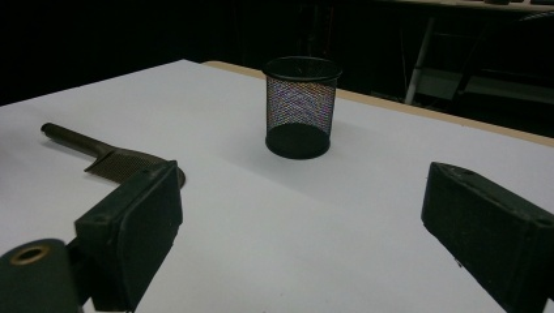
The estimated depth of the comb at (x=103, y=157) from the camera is 32 cm.
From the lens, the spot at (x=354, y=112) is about 45 cm away.
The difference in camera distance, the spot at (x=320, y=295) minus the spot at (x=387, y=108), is -27 cm.
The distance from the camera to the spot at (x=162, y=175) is 8 cm.
